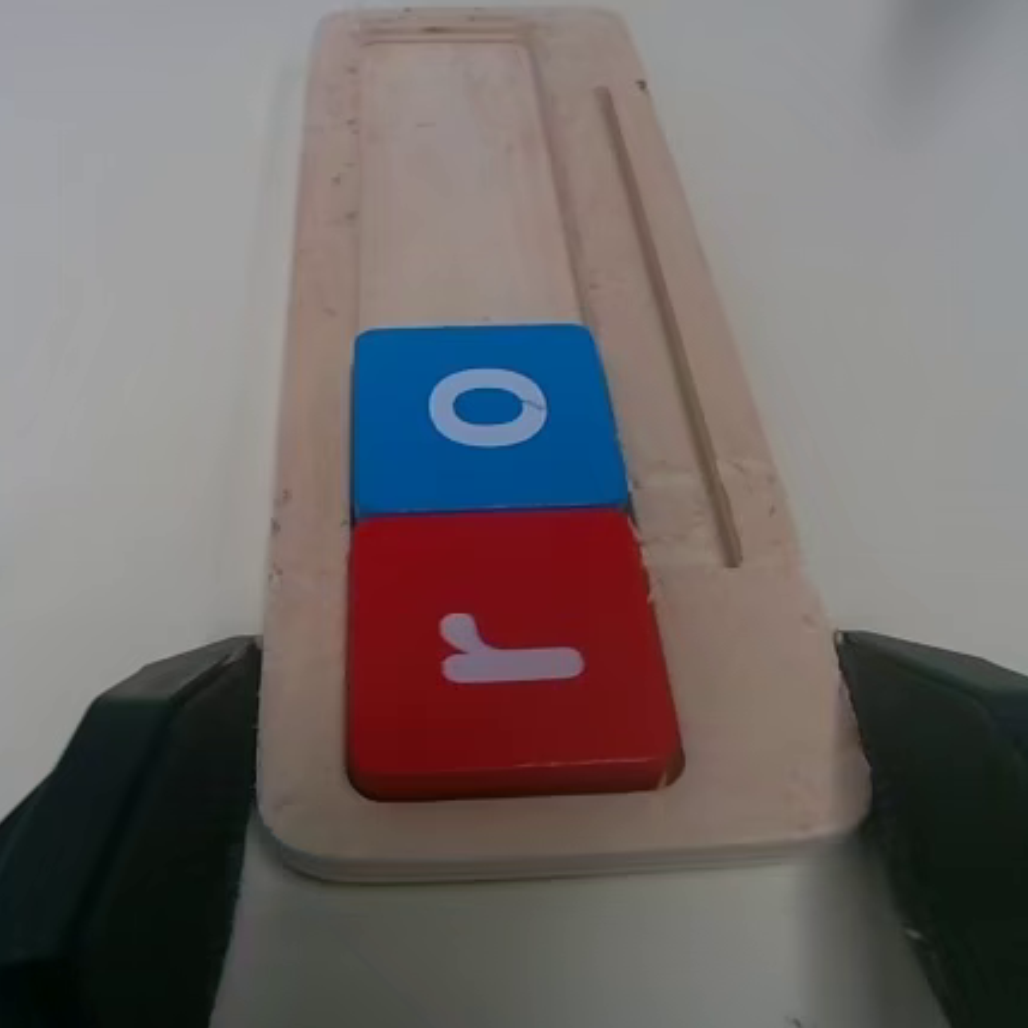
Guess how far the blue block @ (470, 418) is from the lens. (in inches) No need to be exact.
Looks like 4 inches.
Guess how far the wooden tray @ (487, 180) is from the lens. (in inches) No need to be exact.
Looks like 6 inches.
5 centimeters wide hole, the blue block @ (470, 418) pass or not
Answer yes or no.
Yes.
